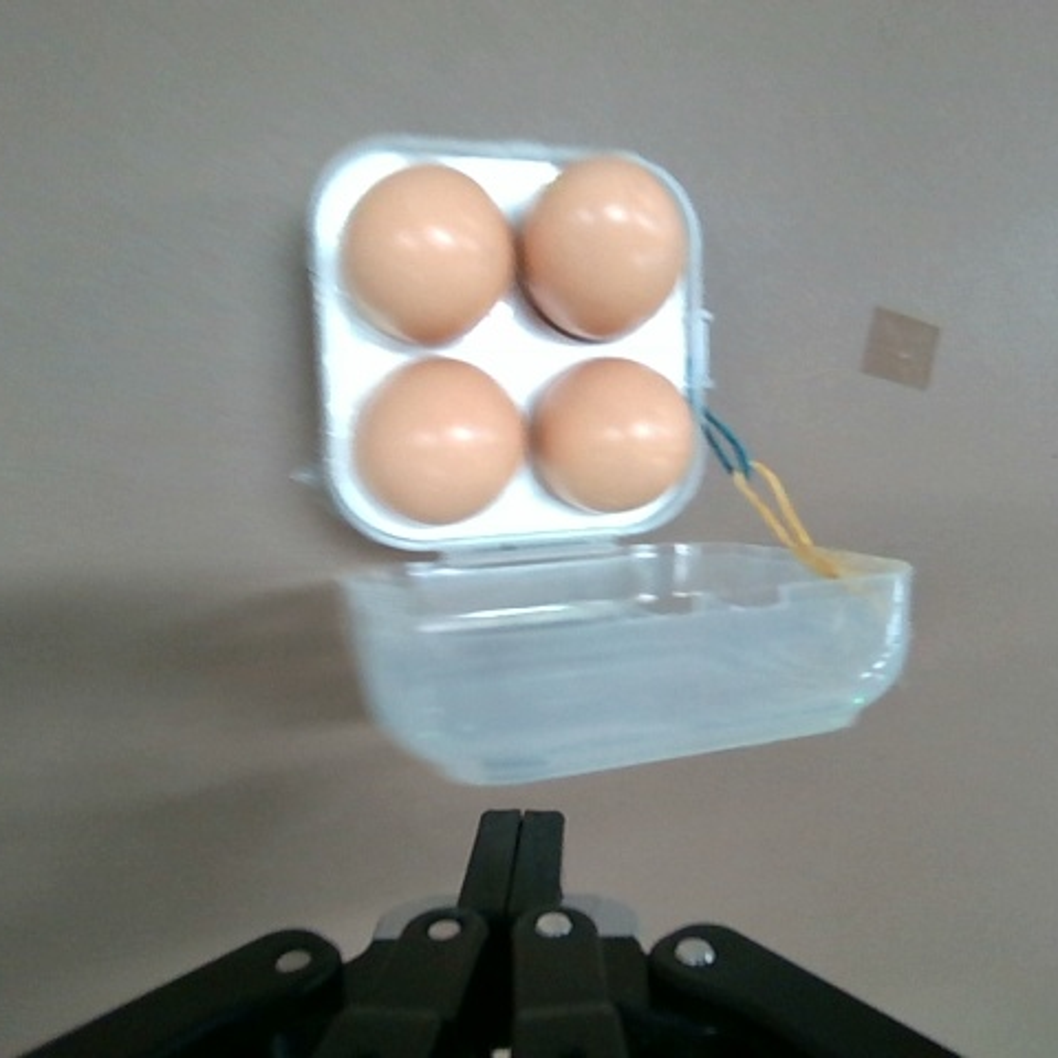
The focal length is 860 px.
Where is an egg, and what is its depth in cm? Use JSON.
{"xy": [428, 243], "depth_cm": 18.7}
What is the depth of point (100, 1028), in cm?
9.7
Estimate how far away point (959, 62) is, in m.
0.289
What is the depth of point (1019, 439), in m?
0.320
